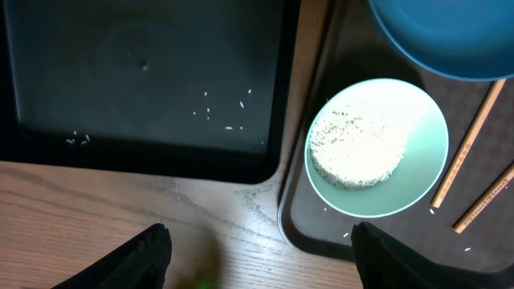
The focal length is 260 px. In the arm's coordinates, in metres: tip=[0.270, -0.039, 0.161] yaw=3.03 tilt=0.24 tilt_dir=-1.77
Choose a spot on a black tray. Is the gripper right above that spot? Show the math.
Black tray: pixel (118, 61)
Going straight down, the gripper lands at: (254, 142)
Error right in the picture ≈ -0.127 m
Error up in the picture ≈ 0.076 m
Picture right, in the arm's axes = (cos(yaw), sin(yaw)) = (cos(3.03), sin(3.03)) = (-0.994, 0.111)
Picture up, in the arm's axes = (-sin(yaw), cos(yaw)) = (-0.111, -0.994)
Move = error right * picture right + error up * picture up = -0.127 * (-0.994, 0.111) + 0.076 * (-0.111, -0.994) = (0.118, -0.090) m
Target = tip + move = (0.270, -0.039) + (0.118, -0.090) = (0.388, -0.129) m
Distance to move = sqrt(0.118^2 + (-0.090)^2) = 0.148 m
Lined up (within 0.02 m)? 0.148 >= 0.02, so no
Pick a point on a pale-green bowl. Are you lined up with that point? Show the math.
Pale-green bowl: pixel (373, 201)
Going straight down, the gripper lands at: (254, 142)
Error right in the picture ≈ 0.113 m
Error up in the picture ≈ -0.050 m
Picture right, in the arm's axes = (cos(yaw), sin(yaw)) = (cos(3.03), sin(3.03)) = (-0.994, 0.111)
Picture up, in the arm's axes = (-sin(yaw), cos(yaw)) = (-0.111, -0.994)
Move = error right * picture right + error up * picture up = 0.113 * (-0.994, 0.111) + (-0.050) * (-0.111, -0.994) = (-0.107, 0.062) m
Target = tip + move = (0.270, -0.039) + (-0.107, 0.062) = (0.163, 0.023) m
Distance to move = sqrt((-0.107)^2 + 0.062^2) = 0.124 m
Lined up (within 0.02 m)? 0.124 >= 0.02, so no
